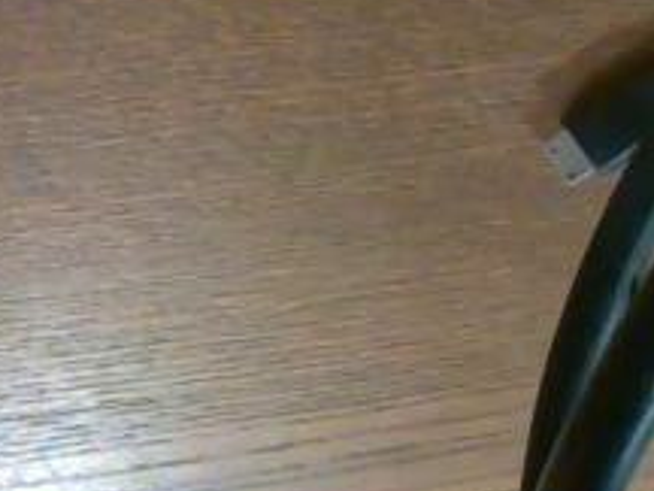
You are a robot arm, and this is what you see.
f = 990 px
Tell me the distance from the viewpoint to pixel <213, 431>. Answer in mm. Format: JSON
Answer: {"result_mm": 261}
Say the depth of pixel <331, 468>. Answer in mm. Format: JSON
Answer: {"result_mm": 262}
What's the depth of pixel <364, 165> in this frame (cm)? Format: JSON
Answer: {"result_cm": 22.2}
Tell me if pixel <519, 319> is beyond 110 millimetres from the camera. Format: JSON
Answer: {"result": true}
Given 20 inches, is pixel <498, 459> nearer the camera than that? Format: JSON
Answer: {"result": true}
